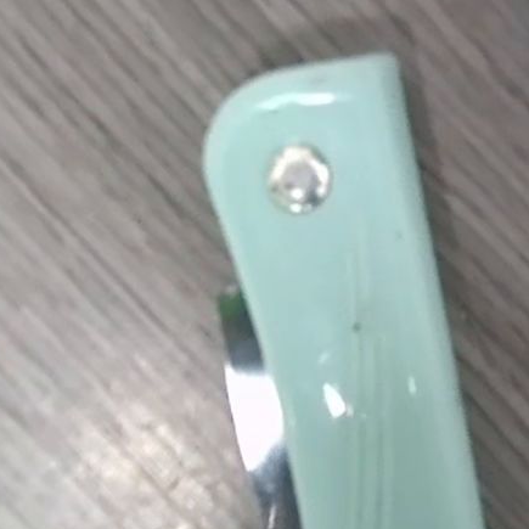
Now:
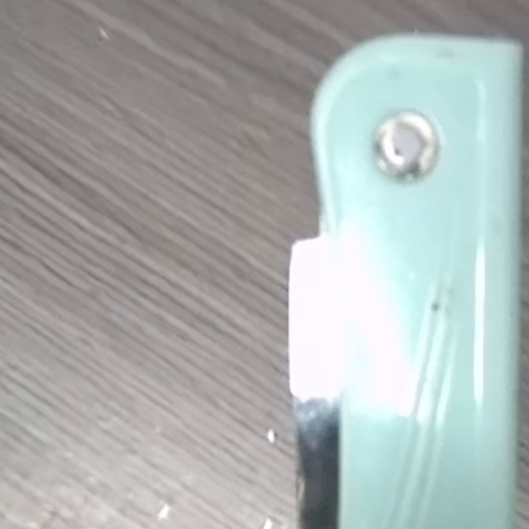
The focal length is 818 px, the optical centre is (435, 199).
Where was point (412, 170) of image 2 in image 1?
moved
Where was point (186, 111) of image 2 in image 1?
out of view
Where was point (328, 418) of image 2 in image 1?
moved
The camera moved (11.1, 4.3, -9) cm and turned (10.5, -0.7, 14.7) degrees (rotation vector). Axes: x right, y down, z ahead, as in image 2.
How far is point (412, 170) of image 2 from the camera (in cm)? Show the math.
Same point in image 1: it moved, so can't triangulate
Estimated depth ≈ 7.8 cm
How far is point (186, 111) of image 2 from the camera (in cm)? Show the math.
Same point in image 1: out of view, so can't triangulate
Estimated depth ≈ 17.5 cm
